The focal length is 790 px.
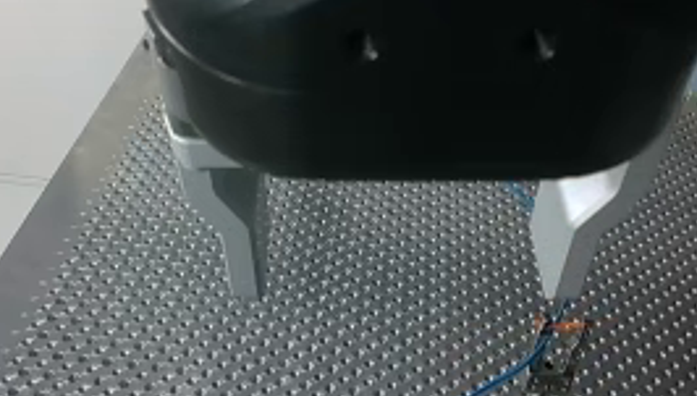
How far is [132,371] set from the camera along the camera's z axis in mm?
631

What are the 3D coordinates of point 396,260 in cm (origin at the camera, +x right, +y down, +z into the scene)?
(4.7, 6.0, 76.1)

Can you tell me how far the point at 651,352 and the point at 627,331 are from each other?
2.8 cm

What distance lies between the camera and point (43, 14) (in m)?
1.617

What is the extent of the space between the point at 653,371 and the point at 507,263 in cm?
16.6

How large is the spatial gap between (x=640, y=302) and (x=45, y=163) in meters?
1.486

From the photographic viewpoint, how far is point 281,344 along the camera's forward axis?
2.185 feet

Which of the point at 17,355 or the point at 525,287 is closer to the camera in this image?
the point at 17,355

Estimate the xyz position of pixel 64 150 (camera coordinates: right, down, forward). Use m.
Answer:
(-0.648, -0.107, 1.823)

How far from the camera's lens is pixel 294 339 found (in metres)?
0.671

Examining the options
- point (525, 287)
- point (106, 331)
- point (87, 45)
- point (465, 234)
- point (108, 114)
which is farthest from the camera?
point (87, 45)

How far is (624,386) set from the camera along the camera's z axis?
2.157 ft

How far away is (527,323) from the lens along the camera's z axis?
70.8 centimetres

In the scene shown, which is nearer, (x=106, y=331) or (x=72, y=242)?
(x=106, y=331)

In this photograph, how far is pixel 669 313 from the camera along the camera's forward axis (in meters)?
0.732

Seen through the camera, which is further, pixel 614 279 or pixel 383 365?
pixel 614 279

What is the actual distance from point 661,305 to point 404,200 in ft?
0.887

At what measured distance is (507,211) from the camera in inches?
32.99

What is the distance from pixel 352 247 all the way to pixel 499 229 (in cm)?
15.6

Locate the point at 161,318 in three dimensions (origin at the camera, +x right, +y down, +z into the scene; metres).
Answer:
(-0.161, 0.104, 0.679)

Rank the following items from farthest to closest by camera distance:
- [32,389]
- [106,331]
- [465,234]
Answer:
1. [465,234]
2. [106,331]
3. [32,389]

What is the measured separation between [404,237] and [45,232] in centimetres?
34.6

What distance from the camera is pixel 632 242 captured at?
811 millimetres
